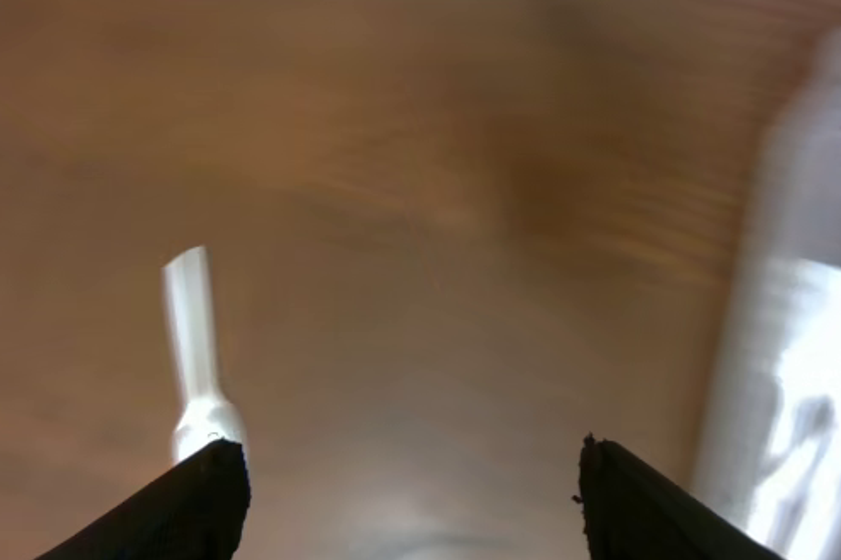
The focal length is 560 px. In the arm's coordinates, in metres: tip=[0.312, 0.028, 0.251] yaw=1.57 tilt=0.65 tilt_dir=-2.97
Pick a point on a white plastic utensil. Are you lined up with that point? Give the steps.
White plastic utensil: pixel (208, 424)
Where the gripper would land if it went straight down: (459, 404)
Gap right in the picture ≈ -0.169 m
Gap up in the picture ≈ -0.016 m
Picture right, in the arm's axes = (cos(yaw), sin(yaw)) = (cos(1.57), sin(1.57)) = (0.001, 1.000)
Picture up, in the arm's axes = (-sin(yaw), cos(yaw)) = (-1.000, 0.001)
Move = gap right · picture right + gap up · picture up = -0.169 · (0.001, 1.000) + (-0.016) · (-1.000, 0.001) = (0.016, -0.169) m
New position = tip + move = (0.312, 0.028) + (0.016, -0.169) = (0.328, -0.141) m
Distance to move = √(0.016² + (-0.169)²) = 0.170 m
Lined up (within 0.02 m)? 0.170 ≥ 0.02, so no
